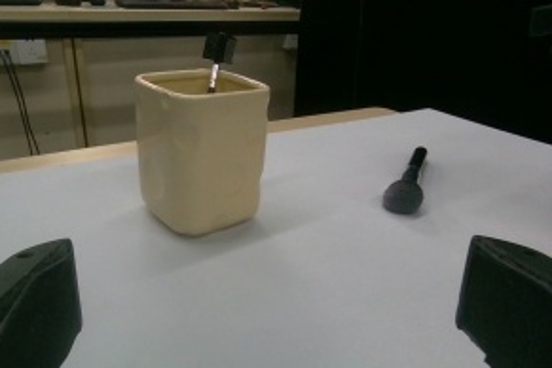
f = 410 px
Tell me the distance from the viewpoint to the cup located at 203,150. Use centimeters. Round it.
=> About 28 centimeters from the camera.
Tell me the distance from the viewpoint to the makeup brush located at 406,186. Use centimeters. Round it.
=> About 36 centimeters from the camera.
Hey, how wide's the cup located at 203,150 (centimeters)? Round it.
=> Approximately 9 centimeters.
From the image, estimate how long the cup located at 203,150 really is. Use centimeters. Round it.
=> That's around 14 centimeters.
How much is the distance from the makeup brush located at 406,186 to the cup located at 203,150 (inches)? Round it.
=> ~8 inches
